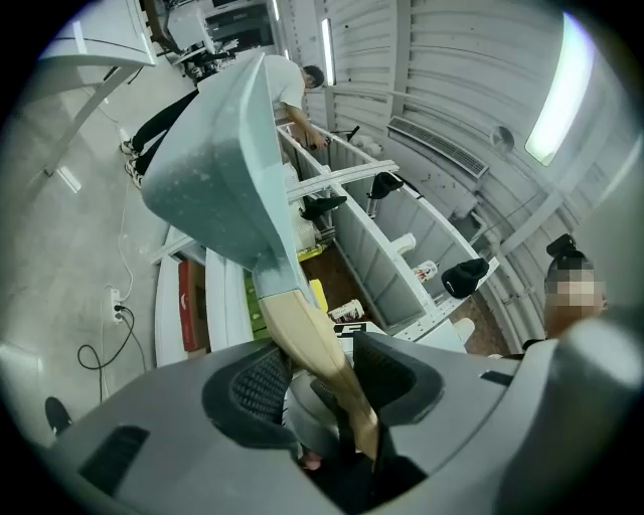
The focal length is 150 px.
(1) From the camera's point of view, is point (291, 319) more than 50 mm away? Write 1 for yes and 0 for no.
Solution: 1
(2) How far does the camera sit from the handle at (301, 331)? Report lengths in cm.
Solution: 11.1
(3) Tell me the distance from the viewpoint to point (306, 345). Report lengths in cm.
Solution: 11.0
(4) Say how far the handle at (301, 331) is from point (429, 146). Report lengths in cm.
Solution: 215.6
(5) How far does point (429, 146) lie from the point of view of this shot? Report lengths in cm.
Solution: 126.4
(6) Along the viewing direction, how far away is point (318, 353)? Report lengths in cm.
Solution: 11.0
